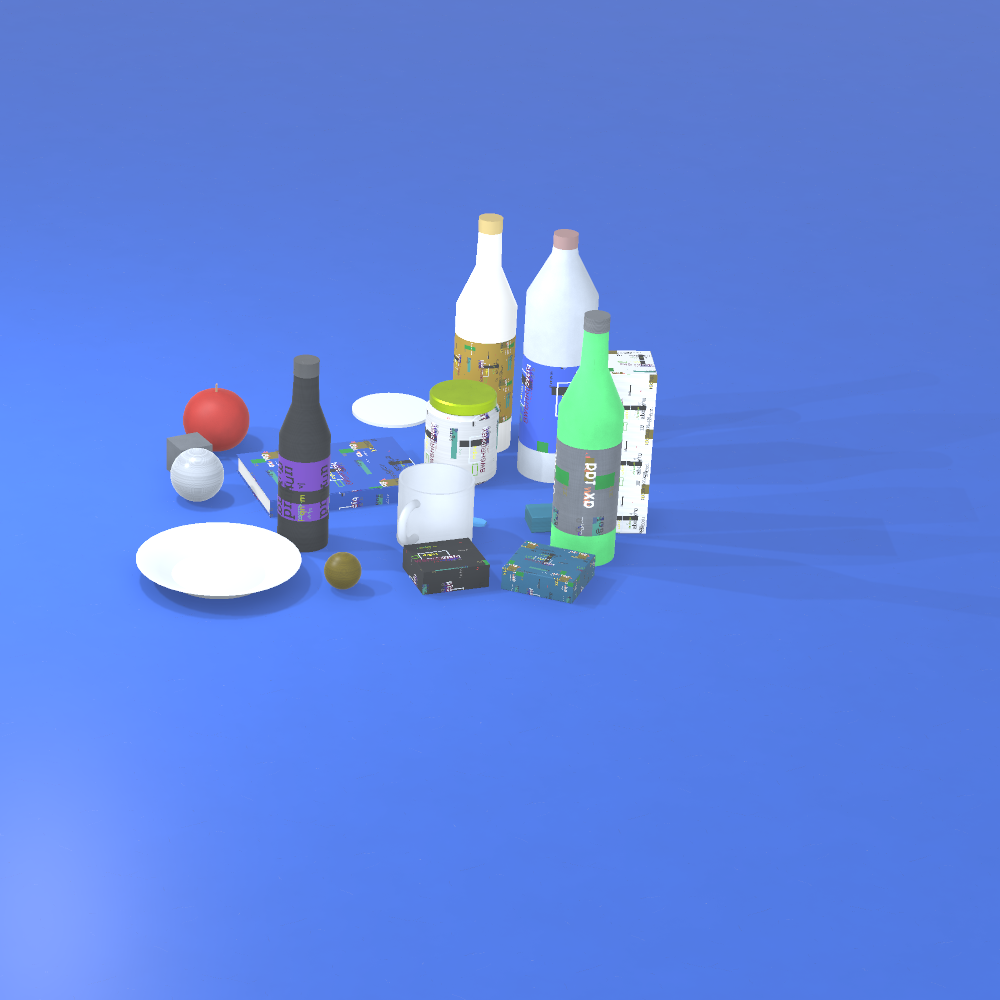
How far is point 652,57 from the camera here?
543.8 cm

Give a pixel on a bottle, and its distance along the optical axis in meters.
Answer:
(551, 351), 3.739 meters

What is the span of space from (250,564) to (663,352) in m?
0.869

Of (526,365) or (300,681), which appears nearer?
(300,681)

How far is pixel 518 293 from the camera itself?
4.383m

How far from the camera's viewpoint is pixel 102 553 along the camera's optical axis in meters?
3.579

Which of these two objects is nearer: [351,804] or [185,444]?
[351,804]

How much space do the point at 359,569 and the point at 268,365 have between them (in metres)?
0.663

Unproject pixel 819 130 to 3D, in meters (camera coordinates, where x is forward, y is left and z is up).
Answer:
(5.113, -0.528, 0.610)

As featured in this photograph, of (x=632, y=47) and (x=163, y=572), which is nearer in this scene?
(x=163, y=572)

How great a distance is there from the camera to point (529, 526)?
12.100 ft

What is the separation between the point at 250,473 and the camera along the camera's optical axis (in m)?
3.743

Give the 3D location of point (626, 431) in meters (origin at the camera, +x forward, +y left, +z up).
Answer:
(3.635, -0.149, 0.080)

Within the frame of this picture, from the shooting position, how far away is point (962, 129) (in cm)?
515.3

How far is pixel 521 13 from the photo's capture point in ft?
18.522

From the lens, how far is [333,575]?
3.502 m

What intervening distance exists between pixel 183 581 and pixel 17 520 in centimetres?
25.6

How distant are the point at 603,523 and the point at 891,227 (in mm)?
1291

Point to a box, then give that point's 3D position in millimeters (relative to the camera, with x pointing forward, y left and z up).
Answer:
(446,566), at (3524, 61, -76)
